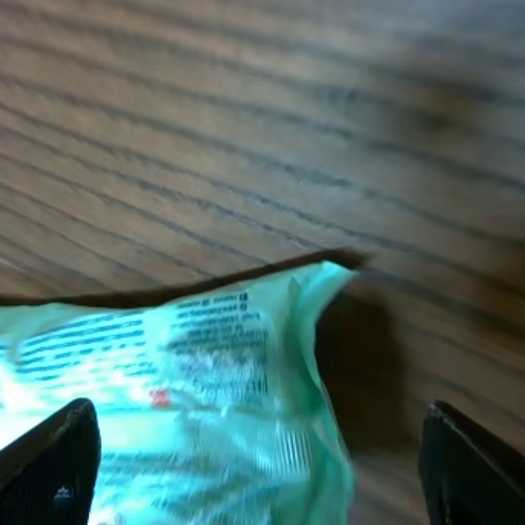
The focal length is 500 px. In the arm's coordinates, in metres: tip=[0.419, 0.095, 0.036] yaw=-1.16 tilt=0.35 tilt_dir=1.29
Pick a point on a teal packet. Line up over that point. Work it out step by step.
Teal packet: at (194, 372)
Where the gripper would land: (286, 369)
Gap right in the picture ≈ -0.023 m
Gap up in the picture ≈ -0.003 m
Picture right, in the arm's axes = (cos(yaw), sin(yaw)) = (cos(-1.16), sin(-1.16)) = (0.399, -0.917)
Picture up, in the arm's axes = (-sin(yaw), cos(yaw)) = (0.917, 0.399)
Move = gap right × picture right + gap up × picture up = -0.023 × (0.399, -0.917) + (-0.003) × (0.917, 0.399) = (-0.012, 0.020) m
Target = tip + move = (0.419, 0.095) + (-0.012, 0.020) = (0.407, 0.115) m
Length of the move = √((-0.012)² + 0.020²) = 0.023 m
Lined up before the move (within 0.02 m)? 0.023 ≥ 0.02, so no
